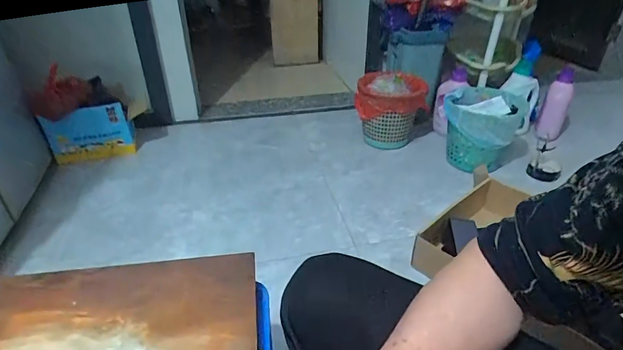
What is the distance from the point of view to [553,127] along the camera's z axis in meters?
1.371

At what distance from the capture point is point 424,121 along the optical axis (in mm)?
1430

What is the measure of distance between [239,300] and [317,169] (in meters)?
0.740

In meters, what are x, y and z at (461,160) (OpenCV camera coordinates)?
(0.502, -0.050, 1.305)

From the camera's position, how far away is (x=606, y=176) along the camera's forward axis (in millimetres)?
253

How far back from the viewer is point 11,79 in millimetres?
1118

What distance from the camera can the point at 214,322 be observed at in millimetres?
497

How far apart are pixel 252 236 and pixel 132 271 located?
498 mm

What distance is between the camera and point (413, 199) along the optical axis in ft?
3.870

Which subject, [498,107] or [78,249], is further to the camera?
[498,107]

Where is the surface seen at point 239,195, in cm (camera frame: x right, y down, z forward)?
(-22.2, 6.4, 119.8)

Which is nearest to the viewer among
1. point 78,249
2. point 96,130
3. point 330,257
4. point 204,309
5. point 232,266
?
point 330,257

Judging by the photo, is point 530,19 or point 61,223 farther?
point 530,19

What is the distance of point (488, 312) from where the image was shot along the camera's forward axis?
12.54 inches

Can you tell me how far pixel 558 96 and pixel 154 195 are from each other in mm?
1382

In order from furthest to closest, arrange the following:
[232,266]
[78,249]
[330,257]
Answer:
[78,249] → [232,266] → [330,257]

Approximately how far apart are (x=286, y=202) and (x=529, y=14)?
3.484 ft

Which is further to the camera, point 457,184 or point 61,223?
point 457,184

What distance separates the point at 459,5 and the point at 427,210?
728 mm

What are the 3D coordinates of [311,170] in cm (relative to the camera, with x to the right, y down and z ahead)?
(-0.1, -1.3, 124.6)

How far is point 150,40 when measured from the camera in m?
1.441

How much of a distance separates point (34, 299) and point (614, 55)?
2.223m

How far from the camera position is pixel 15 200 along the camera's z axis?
1.057 meters
